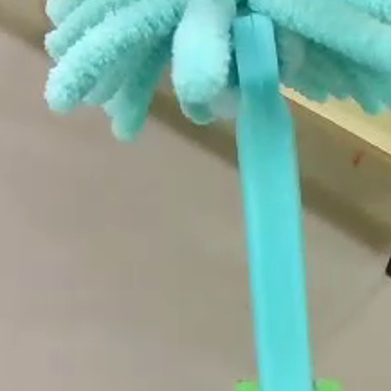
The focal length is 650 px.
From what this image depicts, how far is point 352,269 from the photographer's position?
0.640 m

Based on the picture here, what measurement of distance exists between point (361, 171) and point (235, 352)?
0.256 meters

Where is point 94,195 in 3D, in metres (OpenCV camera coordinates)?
(-0.112, -0.001, 0.712)

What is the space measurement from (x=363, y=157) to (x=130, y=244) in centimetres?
27.9

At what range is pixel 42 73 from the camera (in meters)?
0.835

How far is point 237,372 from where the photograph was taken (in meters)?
0.584

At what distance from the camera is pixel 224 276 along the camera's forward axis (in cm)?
64.4

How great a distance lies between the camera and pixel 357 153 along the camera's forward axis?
2.387 ft

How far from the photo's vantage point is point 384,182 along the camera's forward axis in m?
0.701

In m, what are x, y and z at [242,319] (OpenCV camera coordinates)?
(0.044, 0.119, 0.614)

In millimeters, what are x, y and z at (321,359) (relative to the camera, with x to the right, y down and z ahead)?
(116, 153, 585)

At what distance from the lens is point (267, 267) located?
0.103m

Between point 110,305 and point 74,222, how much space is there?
11.0 centimetres

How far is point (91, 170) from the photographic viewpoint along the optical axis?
73.5cm

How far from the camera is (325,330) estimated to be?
1.978 feet

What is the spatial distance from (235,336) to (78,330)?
153 millimetres

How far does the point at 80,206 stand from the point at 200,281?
164 mm

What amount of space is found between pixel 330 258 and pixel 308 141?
157 mm
